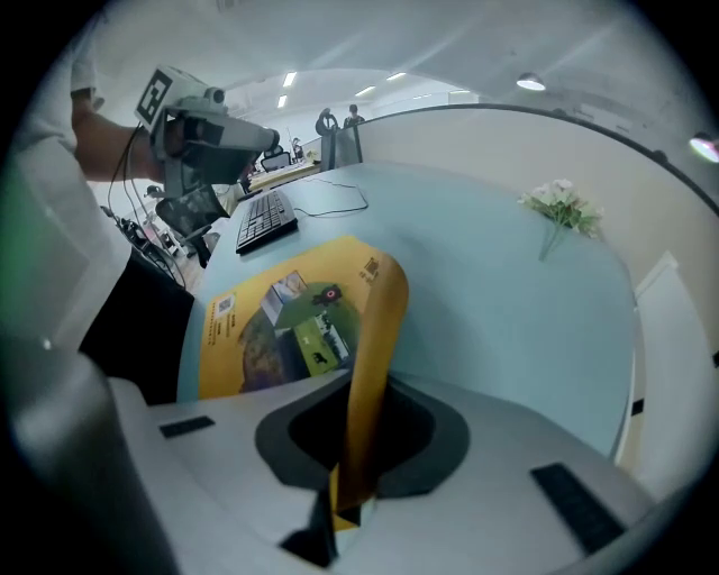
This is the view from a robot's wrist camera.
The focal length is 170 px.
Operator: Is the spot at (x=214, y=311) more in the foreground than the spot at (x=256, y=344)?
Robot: Nope
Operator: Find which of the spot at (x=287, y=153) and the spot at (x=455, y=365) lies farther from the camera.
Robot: The spot at (x=287, y=153)
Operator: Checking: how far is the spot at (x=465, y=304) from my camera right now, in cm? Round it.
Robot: About 16cm
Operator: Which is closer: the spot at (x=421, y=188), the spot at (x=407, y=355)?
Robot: The spot at (x=407, y=355)
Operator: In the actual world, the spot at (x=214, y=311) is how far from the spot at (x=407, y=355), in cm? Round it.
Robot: About 26cm
